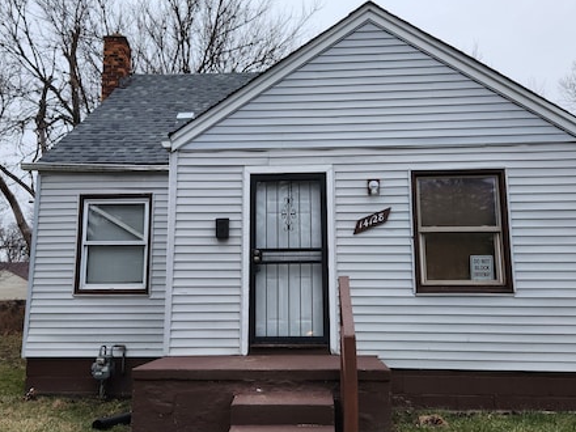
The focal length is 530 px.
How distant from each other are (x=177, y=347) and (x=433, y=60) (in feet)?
15.0

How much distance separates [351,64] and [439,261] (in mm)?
2603

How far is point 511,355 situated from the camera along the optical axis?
5.90 metres

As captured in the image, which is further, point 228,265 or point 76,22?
point 76,22

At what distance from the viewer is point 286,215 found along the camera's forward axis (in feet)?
20.9

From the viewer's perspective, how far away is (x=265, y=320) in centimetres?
615

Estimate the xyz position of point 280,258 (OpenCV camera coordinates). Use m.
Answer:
(-0.09, 0.50, 6.26)

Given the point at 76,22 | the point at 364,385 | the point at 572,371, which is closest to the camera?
the point at 364,385

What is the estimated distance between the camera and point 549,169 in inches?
243

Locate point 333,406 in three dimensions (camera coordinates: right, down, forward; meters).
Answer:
(0.39, 1.64, 4.59)

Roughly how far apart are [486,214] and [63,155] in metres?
5.70

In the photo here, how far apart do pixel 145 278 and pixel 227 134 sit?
2.31 meters

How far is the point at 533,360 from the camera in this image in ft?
19.3

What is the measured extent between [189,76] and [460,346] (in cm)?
722

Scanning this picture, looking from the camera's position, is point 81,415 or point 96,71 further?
point 96,71

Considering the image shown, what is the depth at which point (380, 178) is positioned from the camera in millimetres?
6283

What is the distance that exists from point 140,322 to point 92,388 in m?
1.05

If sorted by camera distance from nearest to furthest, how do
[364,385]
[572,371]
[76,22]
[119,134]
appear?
[364,385]
[572,371]
[119,134]
[76,22]

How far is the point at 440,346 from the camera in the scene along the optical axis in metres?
5.94

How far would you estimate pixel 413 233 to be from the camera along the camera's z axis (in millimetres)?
6145

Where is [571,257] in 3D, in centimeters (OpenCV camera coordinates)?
(315, 46, 601)

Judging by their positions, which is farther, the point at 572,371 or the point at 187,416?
the point at 572,371

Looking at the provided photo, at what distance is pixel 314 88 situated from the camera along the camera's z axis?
6.53 m
